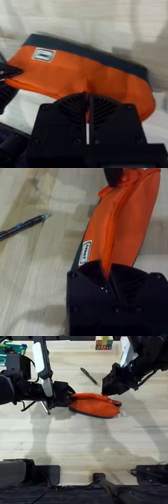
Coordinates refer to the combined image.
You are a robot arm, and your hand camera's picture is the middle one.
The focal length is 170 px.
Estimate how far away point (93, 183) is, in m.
0.352
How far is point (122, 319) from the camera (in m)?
0.107
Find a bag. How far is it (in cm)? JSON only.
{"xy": [128, 224], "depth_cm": 21.5}
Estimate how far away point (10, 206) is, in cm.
34.7
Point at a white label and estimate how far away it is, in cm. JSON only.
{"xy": [85, 253], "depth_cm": 22.3}
